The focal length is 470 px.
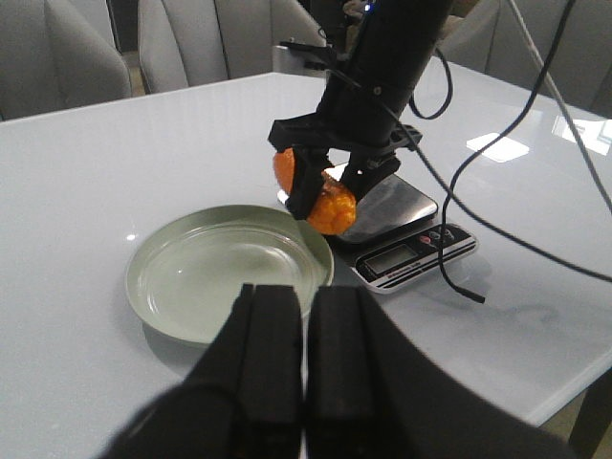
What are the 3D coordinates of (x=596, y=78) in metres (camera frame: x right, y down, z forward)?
(0.615, -0.274, 1.004)

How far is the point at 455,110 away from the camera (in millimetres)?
844

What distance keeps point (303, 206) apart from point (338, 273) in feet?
0.36

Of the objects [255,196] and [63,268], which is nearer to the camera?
[63,268]

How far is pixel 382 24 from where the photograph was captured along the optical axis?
0.34 meters

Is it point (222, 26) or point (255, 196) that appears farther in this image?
point (222, 26)

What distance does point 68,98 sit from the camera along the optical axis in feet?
3.33

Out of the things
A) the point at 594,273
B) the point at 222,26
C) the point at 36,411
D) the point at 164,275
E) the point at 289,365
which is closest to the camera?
the point at 289,365

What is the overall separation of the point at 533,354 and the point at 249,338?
393mm

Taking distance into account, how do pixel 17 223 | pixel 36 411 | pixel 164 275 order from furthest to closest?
1. pixel 17 223
2. pixel 164 275
3. pixel 36 411

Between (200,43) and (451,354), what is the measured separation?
1.00 meters

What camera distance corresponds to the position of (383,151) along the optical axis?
0.40 metres

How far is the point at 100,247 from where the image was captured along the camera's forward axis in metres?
0.51

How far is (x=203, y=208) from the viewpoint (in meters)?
0.58

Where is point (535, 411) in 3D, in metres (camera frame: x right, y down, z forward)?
(0.175, 0.156, 0.362)

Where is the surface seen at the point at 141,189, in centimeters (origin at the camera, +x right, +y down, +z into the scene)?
(-21.5, -2.4, 61.1)

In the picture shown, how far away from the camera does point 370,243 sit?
1.569 ft

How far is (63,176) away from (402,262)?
18.29 inches

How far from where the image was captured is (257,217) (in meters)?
0.53

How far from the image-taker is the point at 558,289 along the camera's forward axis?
1.553 feet

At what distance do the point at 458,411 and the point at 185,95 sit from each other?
885mm

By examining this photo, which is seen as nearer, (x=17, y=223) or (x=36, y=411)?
(x=36, y=411)

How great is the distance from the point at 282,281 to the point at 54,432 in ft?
0.72
